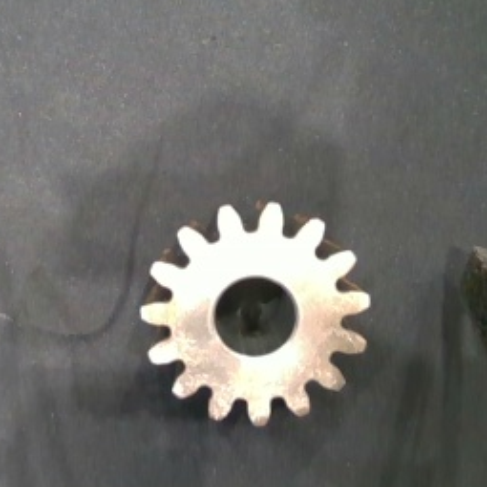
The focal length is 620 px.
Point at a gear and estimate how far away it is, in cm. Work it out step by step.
Location: (266, 256)
Endpoints: (192, 230), (307, 380)
Span in the image = √((307 - 192)² + (380 - 230)²) = 189 px
Physical span ≈ 3.5 cm
Distance = focal length × physical span / span in the image = 620 × 3.5 / 189 = 11.5 cm
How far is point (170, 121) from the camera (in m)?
0.132
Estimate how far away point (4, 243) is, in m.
0.139
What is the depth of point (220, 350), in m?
0.114
